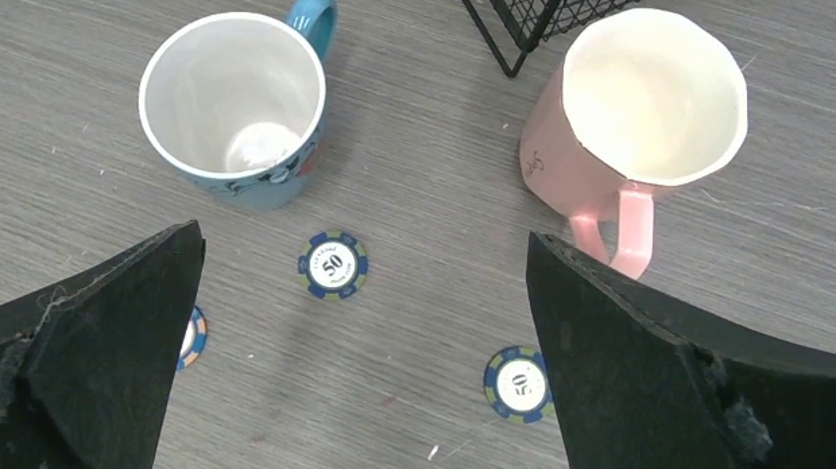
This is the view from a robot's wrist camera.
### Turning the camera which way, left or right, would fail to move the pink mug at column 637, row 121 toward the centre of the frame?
Left.

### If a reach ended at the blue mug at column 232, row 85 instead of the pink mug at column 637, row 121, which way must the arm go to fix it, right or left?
Right.

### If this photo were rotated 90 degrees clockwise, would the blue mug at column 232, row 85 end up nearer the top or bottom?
Top.

